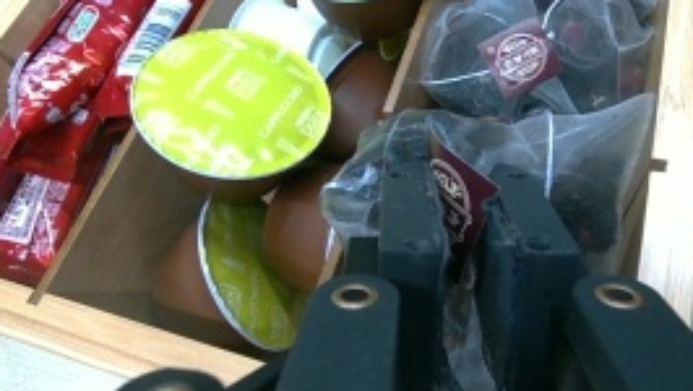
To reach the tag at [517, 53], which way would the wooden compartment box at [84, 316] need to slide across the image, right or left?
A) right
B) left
A) right
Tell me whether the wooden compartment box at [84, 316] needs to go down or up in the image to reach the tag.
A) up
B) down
A) up
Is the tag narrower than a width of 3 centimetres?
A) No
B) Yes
B) Yes
